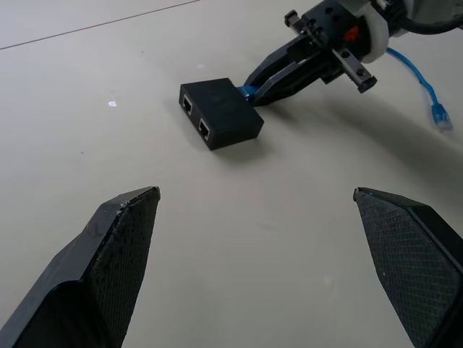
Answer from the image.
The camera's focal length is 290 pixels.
grip width for the small black box: 46 mm
